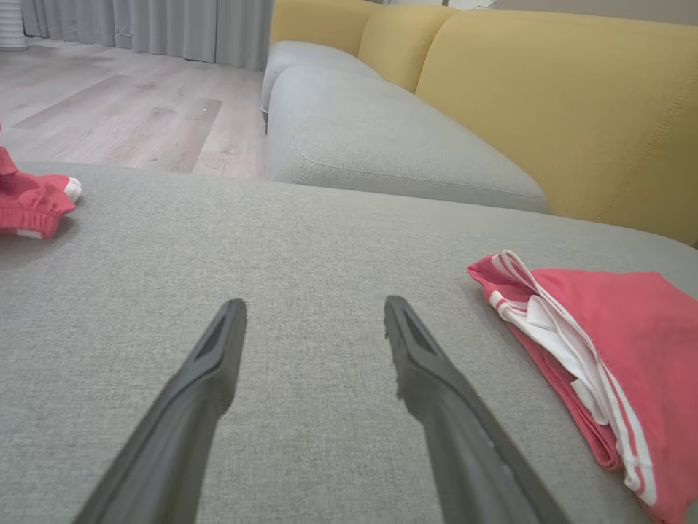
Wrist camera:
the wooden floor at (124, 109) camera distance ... 169.3 cm
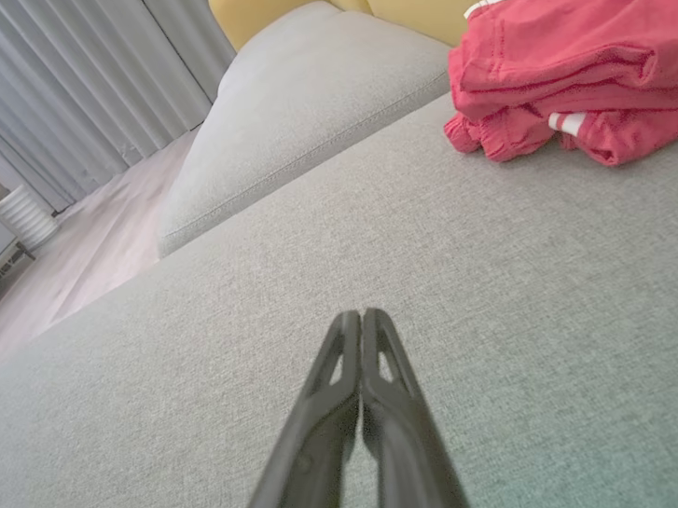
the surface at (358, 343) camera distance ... 8.9 cm
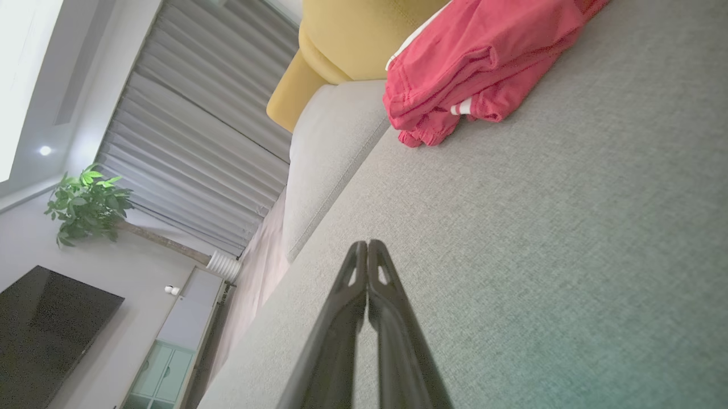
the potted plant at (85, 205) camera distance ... 285.2 cm
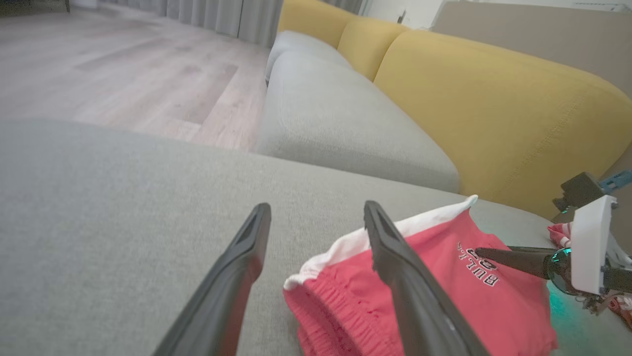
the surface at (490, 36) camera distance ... 111.2 cm
